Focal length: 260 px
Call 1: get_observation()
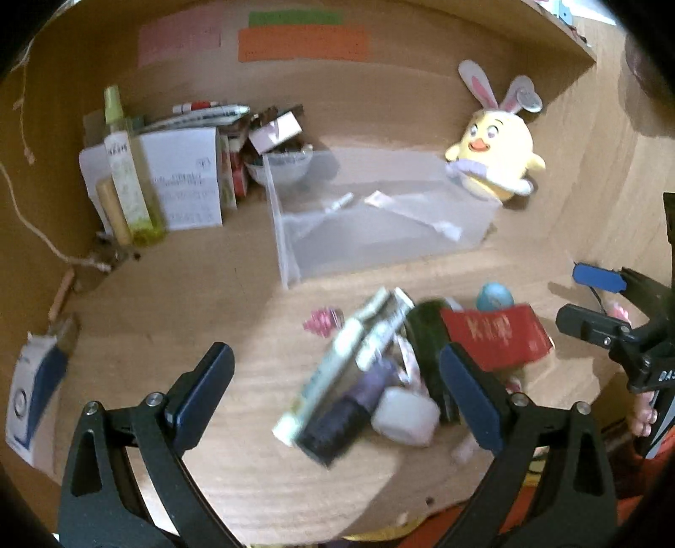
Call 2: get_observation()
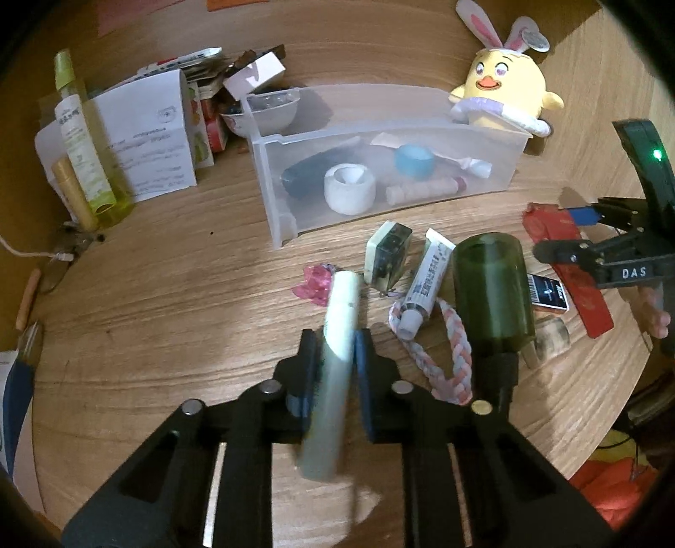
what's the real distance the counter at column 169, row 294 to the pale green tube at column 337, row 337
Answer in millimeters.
120 mm
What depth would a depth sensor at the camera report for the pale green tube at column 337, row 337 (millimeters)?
115 mm
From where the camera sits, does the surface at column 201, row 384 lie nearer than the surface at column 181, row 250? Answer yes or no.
yes
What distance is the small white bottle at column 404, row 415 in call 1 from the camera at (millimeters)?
129 mm
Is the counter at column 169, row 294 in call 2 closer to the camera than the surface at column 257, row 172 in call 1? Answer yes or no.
yes
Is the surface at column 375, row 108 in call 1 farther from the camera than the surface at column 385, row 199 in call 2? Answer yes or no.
yes
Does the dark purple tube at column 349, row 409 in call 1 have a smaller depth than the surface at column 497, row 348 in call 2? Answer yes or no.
no
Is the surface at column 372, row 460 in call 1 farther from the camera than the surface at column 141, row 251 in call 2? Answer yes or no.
no
